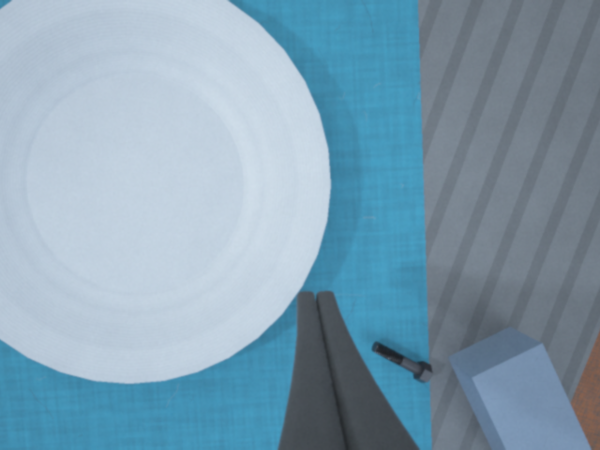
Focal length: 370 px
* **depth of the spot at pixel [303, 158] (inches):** 7
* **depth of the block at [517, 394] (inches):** 7
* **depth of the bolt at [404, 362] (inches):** 8
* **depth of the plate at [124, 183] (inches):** 7
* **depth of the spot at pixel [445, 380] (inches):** 8
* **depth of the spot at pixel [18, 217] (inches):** 7
